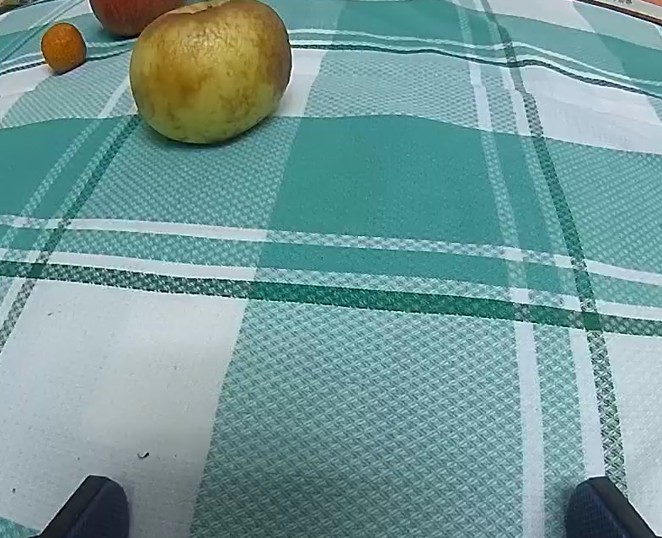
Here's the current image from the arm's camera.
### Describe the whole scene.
A green and white checked cloth covers the surface. Near the top left are a yellowish-green apple with brown patches, a small orange fruit and a red, round fruit that is partly cut off. Two dark gripper tips show at the bottom corners, and the edge of another object shows at the top right.

### How far is the yellow apple at 210,69 from the spot at 613,413 (inches)? Roughly is fine.
The distance is about 7 inches.

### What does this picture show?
It shows a few pieces of fruit on a green and white checked cloth, with two dark gripper tips at the bottom corners.

### Distance from camera: which is greater, the spot at 633,95 or the yellow apple at 210,69?
The spot at 633,95 sits farther back.

### So how far away from us is the spot at 210,288 in this picture (inches)? Roughly is fine.
I'd estimate 6 inches.

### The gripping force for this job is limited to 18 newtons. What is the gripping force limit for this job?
The gripping force limit is 18 newtons.

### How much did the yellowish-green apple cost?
The photo can't tell.

